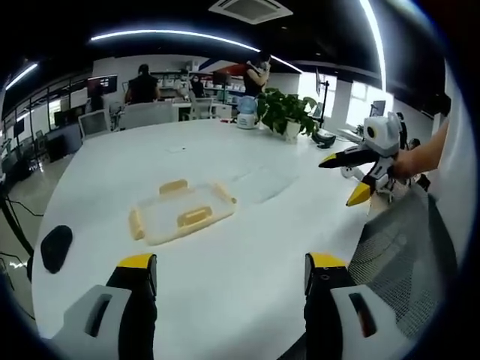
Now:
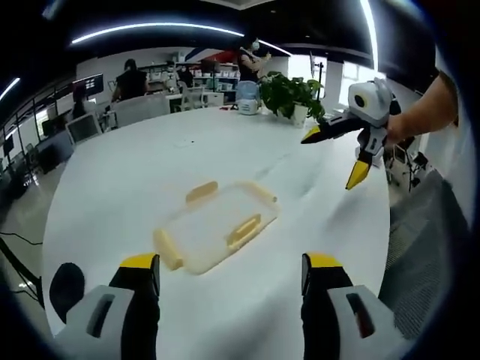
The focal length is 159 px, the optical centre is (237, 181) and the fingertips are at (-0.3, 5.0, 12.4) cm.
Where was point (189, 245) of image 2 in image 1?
[152, 224]
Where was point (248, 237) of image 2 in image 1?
[198, 224]
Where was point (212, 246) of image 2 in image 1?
[170, 227]
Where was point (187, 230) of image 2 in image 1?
[155, 214]
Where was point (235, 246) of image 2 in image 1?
[186, 229]
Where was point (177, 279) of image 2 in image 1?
[138, 247]
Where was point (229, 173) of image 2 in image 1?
[203, 175]
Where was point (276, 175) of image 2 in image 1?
[246, 181]
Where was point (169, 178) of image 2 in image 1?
[154, 175]
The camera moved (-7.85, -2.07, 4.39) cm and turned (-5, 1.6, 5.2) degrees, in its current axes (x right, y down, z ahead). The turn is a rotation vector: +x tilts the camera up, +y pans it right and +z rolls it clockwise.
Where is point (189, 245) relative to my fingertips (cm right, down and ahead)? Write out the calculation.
Same point in image 1: (152, 224)
Lens distortion: too large to triangulate
Depth ≈ 19.6 cm
Right of the camera ≈ -6.5 cm
Down from the camera ≈ 8.7 cm
From the fingertips = (right, down, depth) - fingertips = (-6.5, 8.7, 19.6) - (-0.3, 5.0, 12.4) = (-6.2, 3.7, 7.2) cm
Would closing now pinch that exact spot? no
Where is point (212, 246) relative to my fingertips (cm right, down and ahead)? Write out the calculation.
Same point in image 1: (170, 227)
Lens distortion: too large to triangulate
Depth ≈ 19.8 cm
Right of the camera ≈ -3.3 cm
Down from the camera ≈ 8.6 cm
From the fingertips = (right, down, depth) - fingertips = (-3.3, 8.6, 19.8) - (-0.3, 5.0, 12.4) = (-3.0, 3.6, 7.4) cm
Would closing now pinch that exact spot? no
